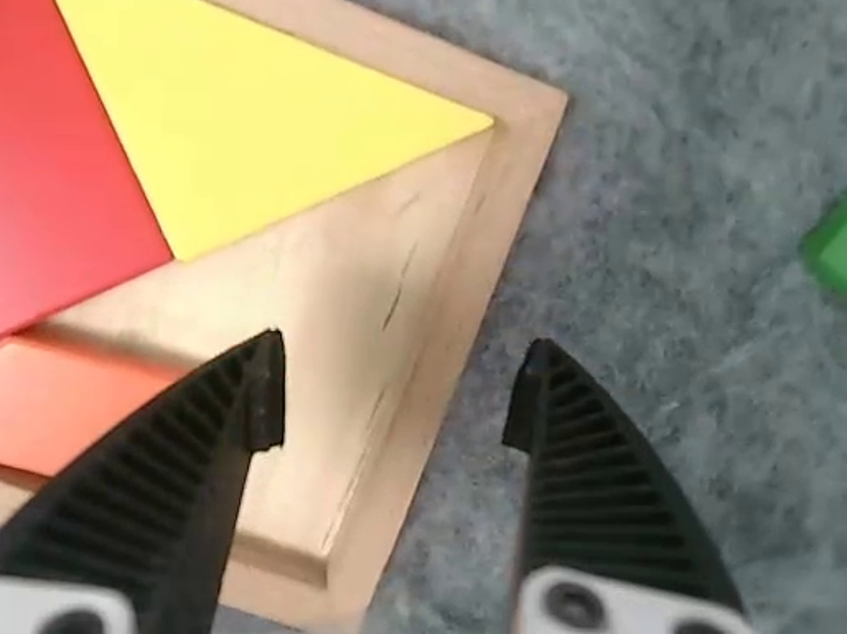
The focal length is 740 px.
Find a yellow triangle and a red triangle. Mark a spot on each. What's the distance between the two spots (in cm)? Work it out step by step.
Yellow triangle: pixel (223, 124), depth ≈ 15.1 cm
Red triangle: pixel (9, 208), depth ≈ 14.8 cm
Gap across the image ≈ 4.5 cm
Depth gap = 15.1 − 14.8 = 0.3 cm
Straight-line distance = √(gap across the image² + depth gap²) = √(4.5² + 0.3²) = 4.5 cm
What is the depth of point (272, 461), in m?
0.161
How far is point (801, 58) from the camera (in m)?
0.165
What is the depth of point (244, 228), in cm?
15.1
